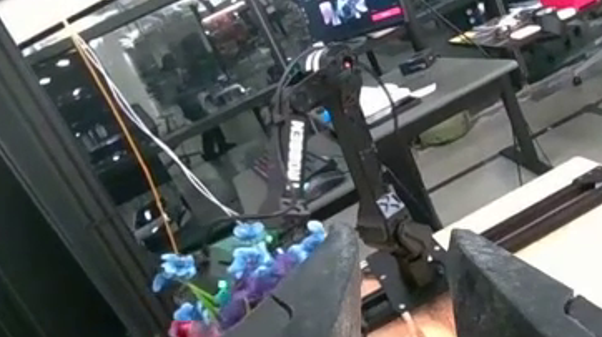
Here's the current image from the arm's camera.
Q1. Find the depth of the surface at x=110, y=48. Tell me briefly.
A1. Estimated at 3.63 meters.

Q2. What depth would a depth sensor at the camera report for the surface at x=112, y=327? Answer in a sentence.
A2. The surface at x=112, y=327 sits about 3.16 meters away.

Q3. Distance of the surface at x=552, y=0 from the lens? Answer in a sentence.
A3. Its depth is about 2.42 meters.

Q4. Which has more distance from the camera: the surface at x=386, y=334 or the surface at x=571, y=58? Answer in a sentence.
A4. The surface at x=571, y=58 is further.

